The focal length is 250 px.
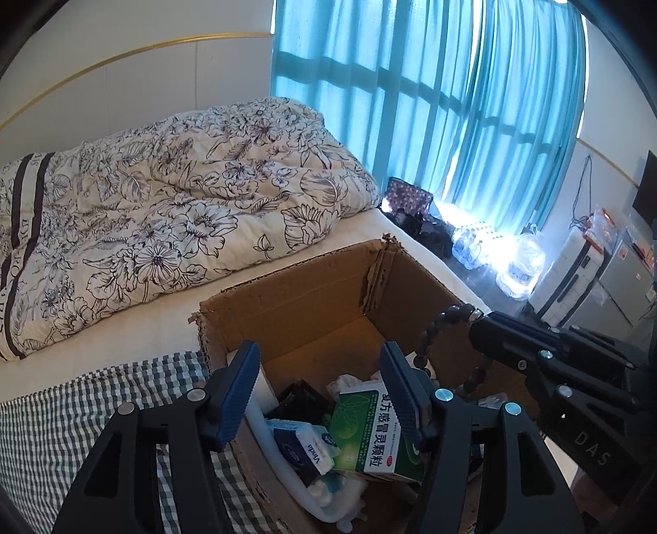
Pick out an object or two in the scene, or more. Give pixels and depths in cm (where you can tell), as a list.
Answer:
- floral duvet (164, 197): 46.1 cm
- tissue pack (304, 448): 16.5 cm
- dark bead bracelet (427, 341)
- checked cloth (82, 411)
- suitcase (571, 271)
- open cardboard box (288, 290): 24.4 cm

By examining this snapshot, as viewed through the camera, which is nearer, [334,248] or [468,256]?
[334,248]

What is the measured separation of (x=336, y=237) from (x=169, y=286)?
33.4cm

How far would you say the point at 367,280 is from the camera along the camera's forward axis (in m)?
0.309

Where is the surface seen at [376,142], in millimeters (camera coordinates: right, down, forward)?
(361, -869, 1378)

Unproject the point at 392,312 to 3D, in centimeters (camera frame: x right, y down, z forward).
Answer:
(9.4, 3.9, 31.3)

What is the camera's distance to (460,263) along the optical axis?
4.846 ft

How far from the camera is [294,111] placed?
60.1cm

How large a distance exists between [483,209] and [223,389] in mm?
2191

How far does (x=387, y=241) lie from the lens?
274mm

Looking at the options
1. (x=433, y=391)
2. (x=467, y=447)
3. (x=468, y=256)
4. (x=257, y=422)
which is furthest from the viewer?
(x=468, y=256)

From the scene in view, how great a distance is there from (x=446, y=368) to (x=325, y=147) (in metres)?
0.529

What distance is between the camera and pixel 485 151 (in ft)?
4.795

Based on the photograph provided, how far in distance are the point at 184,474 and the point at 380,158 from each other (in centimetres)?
172.8

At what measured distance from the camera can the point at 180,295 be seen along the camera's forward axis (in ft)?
1.292

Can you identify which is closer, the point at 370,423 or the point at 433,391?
the point at 433,391

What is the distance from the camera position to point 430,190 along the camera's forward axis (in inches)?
73.19

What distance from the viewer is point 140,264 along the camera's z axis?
339 millimetres
